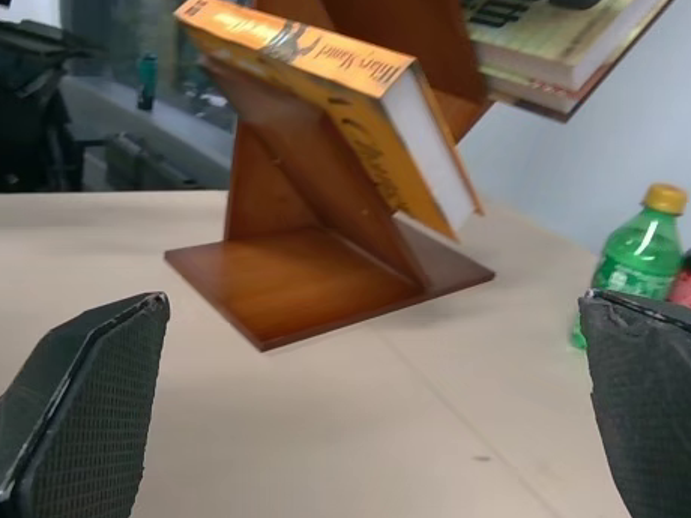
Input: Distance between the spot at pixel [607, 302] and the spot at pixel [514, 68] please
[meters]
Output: 0.400
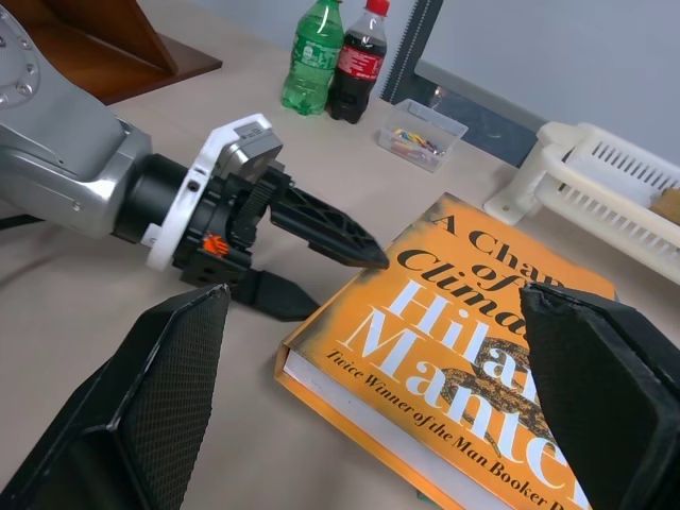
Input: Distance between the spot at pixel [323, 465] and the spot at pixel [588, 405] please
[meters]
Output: 0.174
